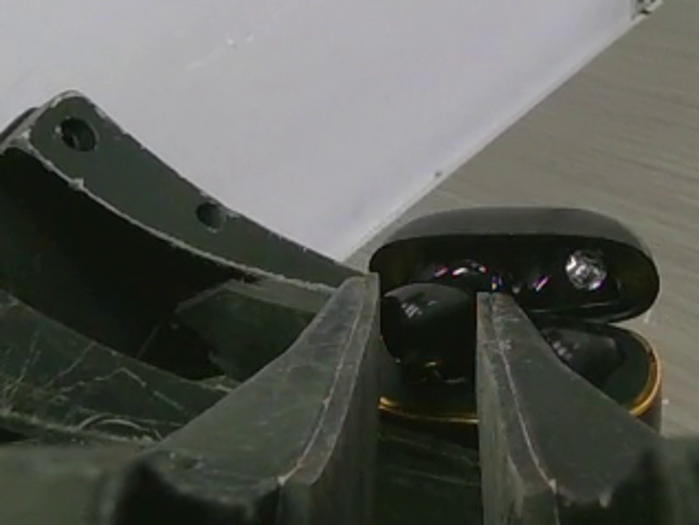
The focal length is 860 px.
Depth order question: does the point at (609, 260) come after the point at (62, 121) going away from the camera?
No.

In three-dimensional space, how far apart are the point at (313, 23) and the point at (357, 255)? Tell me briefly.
My estimate is 7 inches.

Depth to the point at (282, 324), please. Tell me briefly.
Depth: 7 inches.

